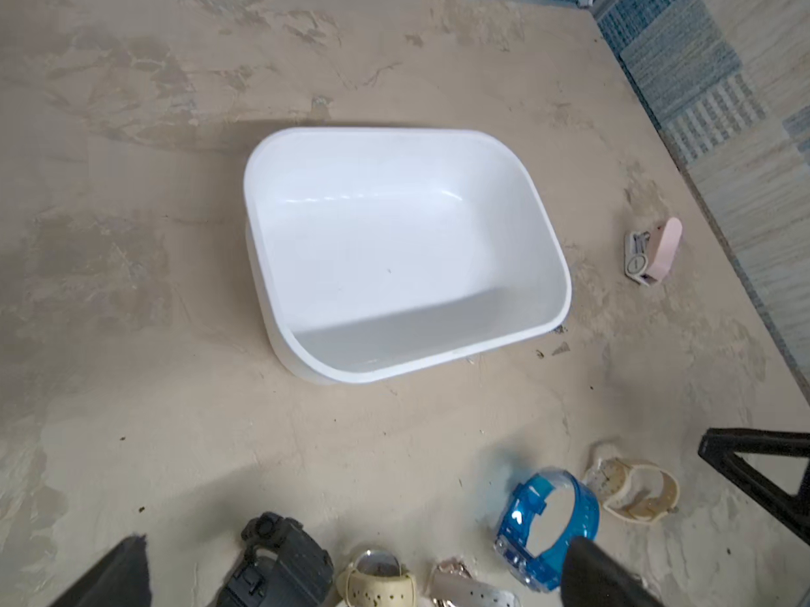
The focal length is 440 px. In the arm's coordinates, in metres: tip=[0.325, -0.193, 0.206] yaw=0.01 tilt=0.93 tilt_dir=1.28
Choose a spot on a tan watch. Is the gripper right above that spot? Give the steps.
Tan watch: at (376, 585)
Where the gripper would land: (244, 527)
Offset right in the image ≈ 0.068 m
Offset up in the image ≈ -0.027 m
Image right, in the arm's axes = (cos(yaw), sin(yaw)) = (cos(0.01), sin(0.01)) = (1.000, 0.010)
Image up, in the arm's axes = (-sin(yaw), cos(yaw)) = (-0.010, 1.000)
Move = offset right × image right + offset up × image up = 0.068 × (1.000, 0.010) + (-0.027) × (-0.010, 1.000) = (0.068, -0.026) m
Goal = tip + move = (0.325, -0.193) + (0.068, -0.026) = (0.393, -0.219) m
Distance to move = √(0.068² + (-0.026)²) = 0.073 m
Lined up (within 0.02 m)? 0.073 ≥ 0.02, so no
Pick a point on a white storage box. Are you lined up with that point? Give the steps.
White storage box: at (407, 259)
Where the gripper would land: (244, 527)
Offset right in the image ≈ 0.117 m
Offset up in the image ≈ 0.186 m
Image right, in the arm's axes = (cos(yaw), sin(yaw)) = (cos(0.01), sin(0.01)) = (1.000, 0.010)
Image up, in the arm's axes = (-sin(yaw), cos(yaw)) = (-0.010, 1.000)
Move = offset right × image right + offset up × image up = 0.117 × (1.000, 0.010) + 0.186 × (-0.010, 1.000) = (0.115, 0.187) m
Goal = tip + move = (0.325, -0.193) + (0.115, 0.187) = (0.440, -0.006) m
Distance to move = √(0.115² + 0.187²) = 0.220 m
Lined up (within 0.02 m)? 0.220 ≥ 0.02, so no
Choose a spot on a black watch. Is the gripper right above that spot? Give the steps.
Black watch: at (272, 593)
Where the gripper would land: (244, 527)
Offset right in the image ≈ 0.008 m
Offset up in the image ≈ -0.024 m
Image right, in the arm's axes = (cos(yaw), sin(yaw)) = (cos(0.01), sin(0.01)) = (1.000, 0.010)
Image up, in the arm's axes = (-sin(yaw), cos(yaw)) = (-0.010, 1.000)
Move = offset right × image right + offset up × image up = 0.008 × (1.000, 0.010) + (-0.024) × (-0.010, 1.000) = (0.008, -0.024) m
Goal = tip + move = (0.325, -0.193) + (0.008, -0.024) = (0.333, -0.217) m
Distance to move = √(0.008² + (-0.024)²) = 0.025 m
Lined up (within 0.02 m)? 0.025 ≥ 0.02, so no
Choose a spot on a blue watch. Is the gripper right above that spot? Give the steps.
Blue watch: at (537, 569)
Where the gripper would land: (244, 527)
Offset right in the image ≈ 0.182 m
Offset up in the image ≈ -0.025 m
Image right, in the arm's axes = (cos(yaw), sin(yaw)) = (cos(0.01), sin(0.01)) = (1.000, 0.010)
Image up, in the arm's axes = (-sin(yaw), cos(yaw)) = (-0.010, 1.000)
Move = offset right × image right + offset up × image up = 0.182 × (1.000, 0.010) + (-0.025) × (-0.010, 1.000) = (0.182, -0.023) m
Goal = tip + move = (0.325, -0.193) + (0.182, -0.023) = (0.507, -0.216) m
Distance to move = √(0.182² + (-0.023)²) = 0.183 m
Lined up (within 0.02 m)? 0.183 ≥ 0.02, so no
